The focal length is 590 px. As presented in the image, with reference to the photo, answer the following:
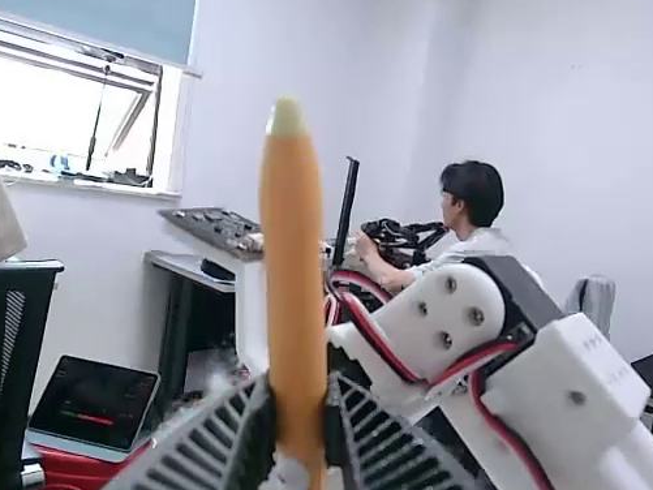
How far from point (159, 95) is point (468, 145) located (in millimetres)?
1325

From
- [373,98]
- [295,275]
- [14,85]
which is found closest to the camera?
[295,275]

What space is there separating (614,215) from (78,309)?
1.927 m

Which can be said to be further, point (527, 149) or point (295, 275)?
point (527, 149)

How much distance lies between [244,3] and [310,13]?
327mm

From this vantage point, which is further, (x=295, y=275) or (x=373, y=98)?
(x=373, y=98)

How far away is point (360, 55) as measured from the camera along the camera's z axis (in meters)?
2.737

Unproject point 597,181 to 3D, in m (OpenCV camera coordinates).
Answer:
(0.998, -0.231, 2.204)

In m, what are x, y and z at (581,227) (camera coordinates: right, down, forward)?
(0.958, -0.065, 2.234)

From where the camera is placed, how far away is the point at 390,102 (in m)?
2.828

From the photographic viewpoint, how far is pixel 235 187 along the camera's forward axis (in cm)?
239.6

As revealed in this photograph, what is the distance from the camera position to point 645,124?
6.848 feet

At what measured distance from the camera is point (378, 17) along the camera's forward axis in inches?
109.77

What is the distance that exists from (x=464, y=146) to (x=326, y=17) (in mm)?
822

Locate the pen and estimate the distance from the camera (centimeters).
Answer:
[293,286], 11.2 centimeters

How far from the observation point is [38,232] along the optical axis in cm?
193.0

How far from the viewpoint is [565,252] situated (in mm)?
2273

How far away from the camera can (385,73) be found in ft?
9.288
